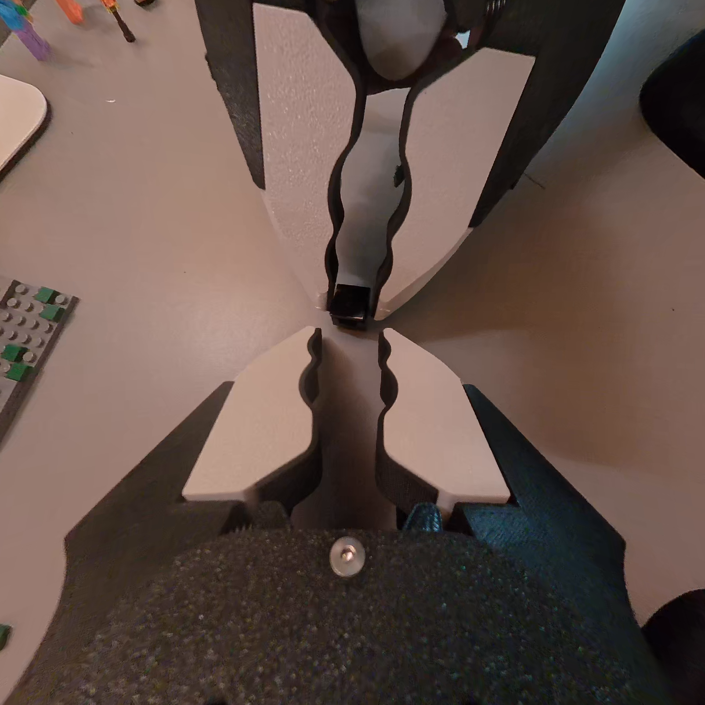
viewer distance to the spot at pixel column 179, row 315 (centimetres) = 15.6
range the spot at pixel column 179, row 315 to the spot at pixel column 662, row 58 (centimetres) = 33.5
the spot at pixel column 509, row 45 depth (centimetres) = 6.9
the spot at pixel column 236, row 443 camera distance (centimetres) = 7.2
